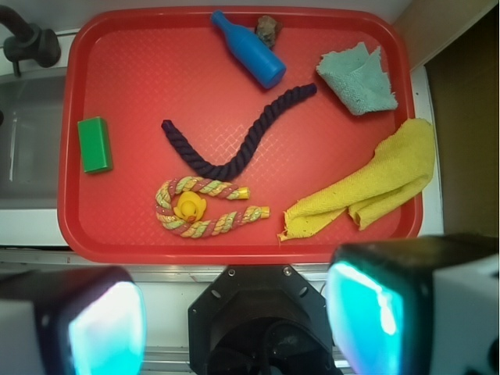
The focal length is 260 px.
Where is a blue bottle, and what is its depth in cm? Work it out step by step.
Position in the image: (250, 50)
Edges: (235, 57), (257, 37)
Size in pixels = √((257 − 235)² + (57 − 37)²) = 30 px
True size ≈ 3.2 cm
Distance from the camera = focal length × true size ÷ size in pixels = 260 × 3.2 ÷ 30 = 27.7 cm
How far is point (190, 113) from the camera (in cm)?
29.6
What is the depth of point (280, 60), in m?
0.279
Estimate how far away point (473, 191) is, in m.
0.258
